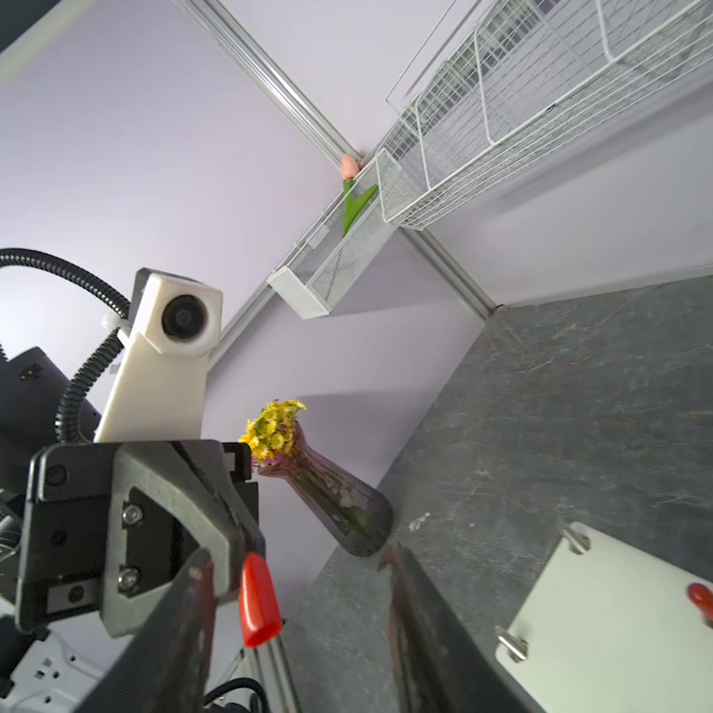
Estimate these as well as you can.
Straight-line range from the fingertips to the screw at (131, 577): 8.4 centimetres.
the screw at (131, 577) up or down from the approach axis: Down.
